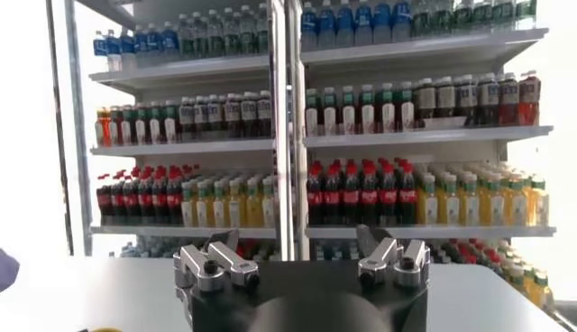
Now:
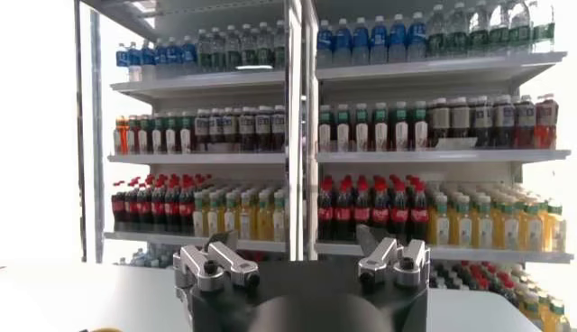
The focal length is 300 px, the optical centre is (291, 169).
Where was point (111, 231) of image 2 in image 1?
[98, 225]
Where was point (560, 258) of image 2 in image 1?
[543, 231]
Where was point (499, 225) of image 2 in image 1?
[485, 202]
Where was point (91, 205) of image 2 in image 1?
[76, 200]
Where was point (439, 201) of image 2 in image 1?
[427, 181]
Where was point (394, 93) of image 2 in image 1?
[380, 74]
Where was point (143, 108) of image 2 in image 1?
[125, 98]
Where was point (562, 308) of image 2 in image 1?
[545, 279]
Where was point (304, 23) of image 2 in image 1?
[287, 7]
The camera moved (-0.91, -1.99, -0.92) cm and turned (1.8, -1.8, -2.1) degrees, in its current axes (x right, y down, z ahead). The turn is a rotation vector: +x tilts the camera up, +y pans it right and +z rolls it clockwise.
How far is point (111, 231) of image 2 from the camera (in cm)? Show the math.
Match in image 1: (98, 225)
Lens distortion: small
Corrected for the turn = (98, 225) rotated by (-1.8, 1.8, 2.1) degrees = (108, 227)
Disparity in y = 227 - 231 = -4 px, too small to triangulate
Depth by eye ≈ 139.7 cm
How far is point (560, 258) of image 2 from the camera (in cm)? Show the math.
Match in image 1: (543, 231)
Lens distortion: small
Corrected for the turn = (543, 231) rotated by (-1.8, 1.8, 2.1) degrees = (559, 252)
Disparity in y = 252 - 258 = -6 px, too small to triangulate
Depth by eye ≈ 99.4 cm
